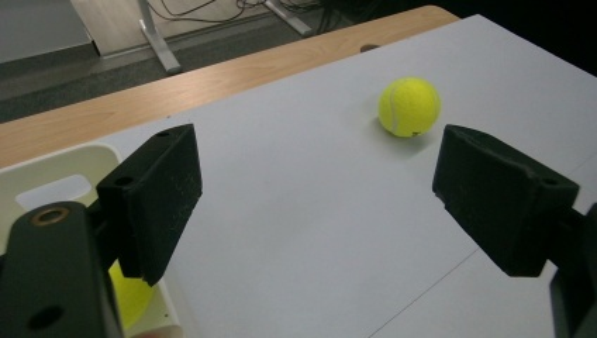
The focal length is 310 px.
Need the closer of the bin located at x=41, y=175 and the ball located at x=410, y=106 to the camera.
It's the bin.
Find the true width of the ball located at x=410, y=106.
Something like 6 cm.
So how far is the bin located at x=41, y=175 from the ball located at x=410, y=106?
My estimate is 32 cm.
